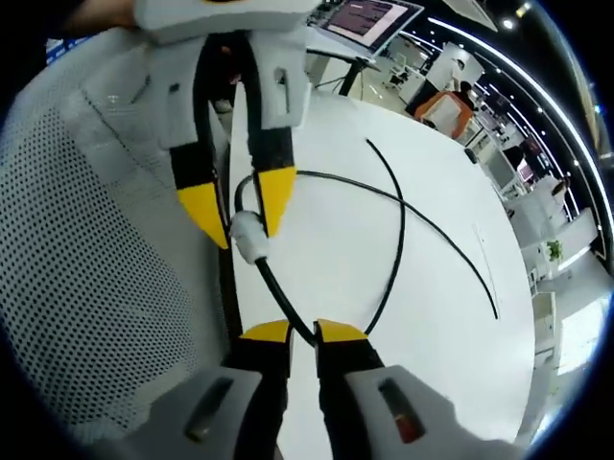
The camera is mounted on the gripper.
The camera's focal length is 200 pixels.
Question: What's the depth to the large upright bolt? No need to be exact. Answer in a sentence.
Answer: I don't see any large upright bolt in this image.

